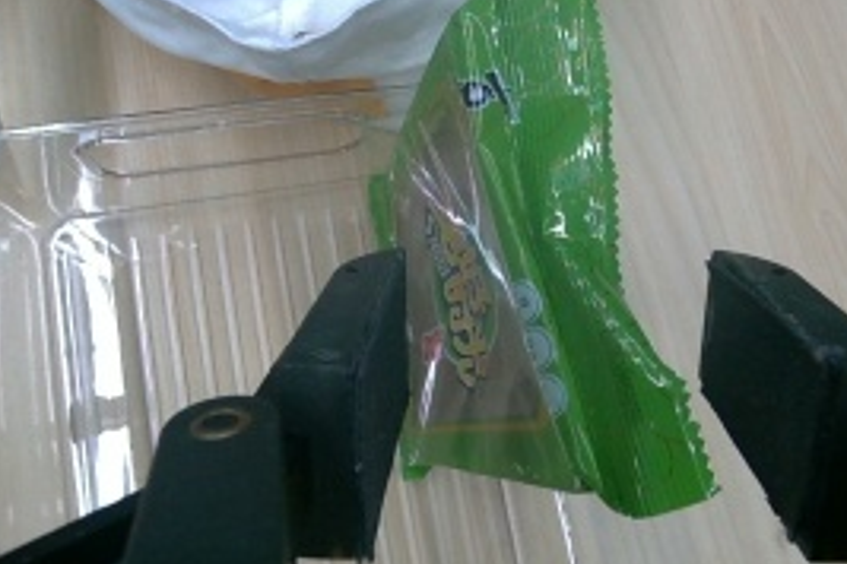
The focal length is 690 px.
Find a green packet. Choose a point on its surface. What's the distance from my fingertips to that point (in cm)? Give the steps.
Where the fingertips would meet: pixel (551, 299), depth ~ 11.2 cm
Green packet: pixel (547, 400), depth ~ 14.0 cm
Forward = object depth - fingertip depth = 14.0 - 11.2 = 2.8 cm
Right of the fingertips ~ 0.1 cm
Down from the fingertips ~ 2.2 cm
Straight-line distance = sqrt(forward**2 + right**2 + down**2) = sqrt(2.8**2 + 0.1**2 + 2.2**2) = 3.6 cm
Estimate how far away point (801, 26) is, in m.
0.338
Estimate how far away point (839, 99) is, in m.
0.333
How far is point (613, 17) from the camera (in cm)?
31.8
